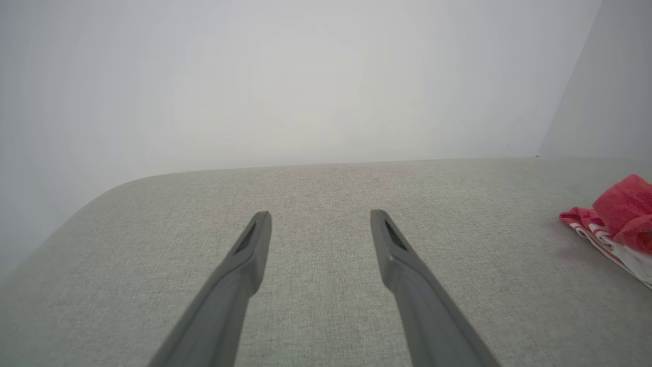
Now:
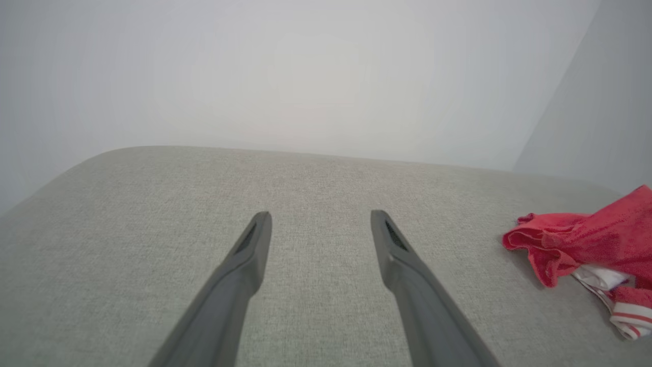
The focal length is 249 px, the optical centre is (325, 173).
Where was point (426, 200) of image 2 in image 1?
[453, 204]
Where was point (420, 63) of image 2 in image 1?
[426, 53]
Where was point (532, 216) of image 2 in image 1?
[576, 211]
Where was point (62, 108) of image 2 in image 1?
[70, 147]
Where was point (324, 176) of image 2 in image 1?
[337, 189]
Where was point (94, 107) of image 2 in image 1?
[101, 142]
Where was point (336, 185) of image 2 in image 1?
[352, 199]
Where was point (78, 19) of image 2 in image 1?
[73, 57]
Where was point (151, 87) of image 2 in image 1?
[153, 116]
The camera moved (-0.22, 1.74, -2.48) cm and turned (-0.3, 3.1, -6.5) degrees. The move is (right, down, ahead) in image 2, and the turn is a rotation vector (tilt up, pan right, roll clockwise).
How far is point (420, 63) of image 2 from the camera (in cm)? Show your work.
In image 1: (426, 53)
Lens distortion: small
With the camera's turn undone = (426, 53) rotated by (0.3, -3.1, 6.5) degrees = (424, 65)
Shift in x = 424 - 420 = 4 px, too small to triangulate
Depth by eye ≈ 56.4 cm
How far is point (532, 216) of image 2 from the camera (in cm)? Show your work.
In image 1: (576, 211)
Lens distortion: too large to triangulate
Depth by eye ≈ 29.7 cm
